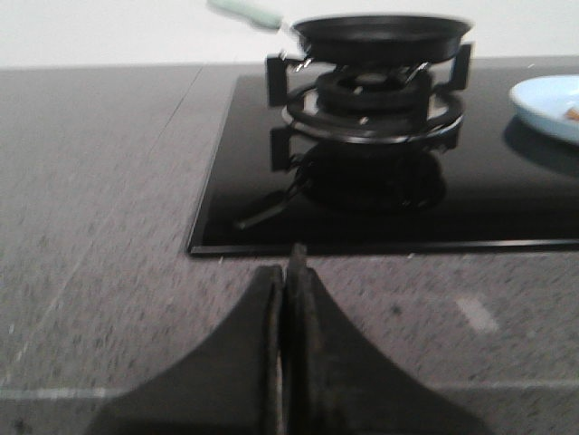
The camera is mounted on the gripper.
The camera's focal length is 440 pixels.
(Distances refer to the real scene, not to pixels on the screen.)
Q: how far away is point 123,259 from point 52,281
A: 36 mm
Q: how far away is point 359,196 from point 280,55
A: 175 mm
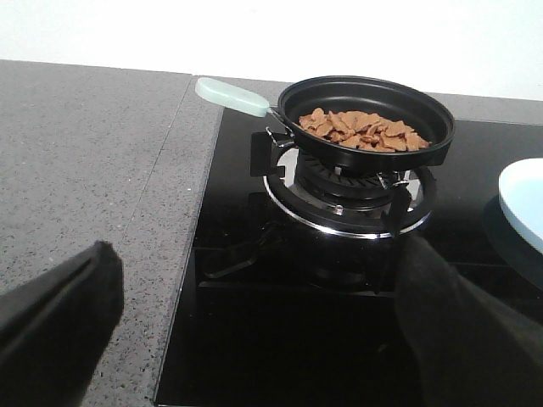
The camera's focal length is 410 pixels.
Q: how far away is point 523,246 from point 331,174
A: 187 mm
Q: how far away is point 215,206 from point 405,254
A: 310 mm
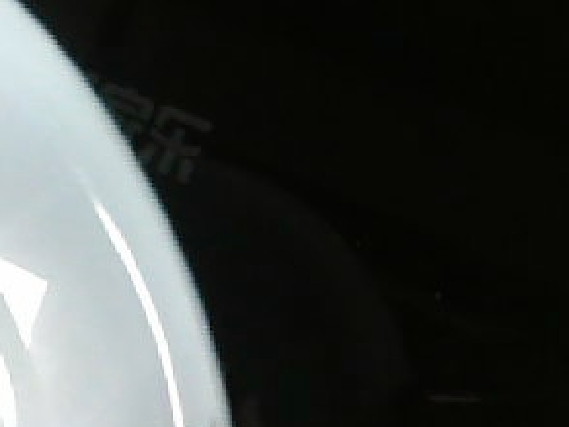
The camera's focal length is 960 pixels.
Q: how far away is point 106,51 from point 24,49
A: 86 mm
Q: how far away is point 262,307 from point 232,314
A: 6 mm
